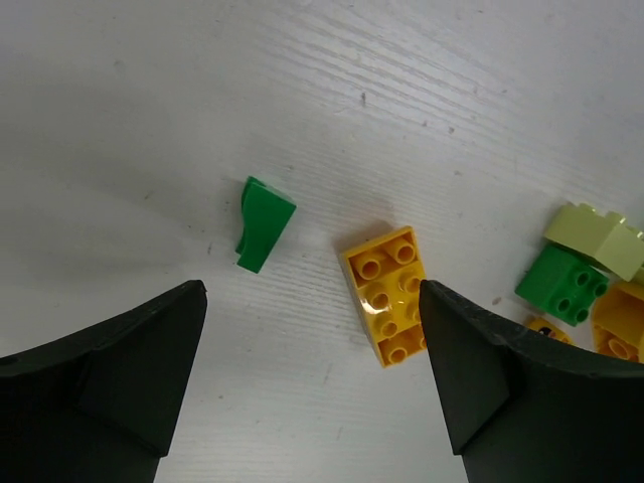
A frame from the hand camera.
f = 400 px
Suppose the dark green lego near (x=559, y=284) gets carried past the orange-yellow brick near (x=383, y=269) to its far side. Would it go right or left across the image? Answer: Left
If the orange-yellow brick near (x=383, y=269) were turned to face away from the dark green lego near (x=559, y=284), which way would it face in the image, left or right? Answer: Left
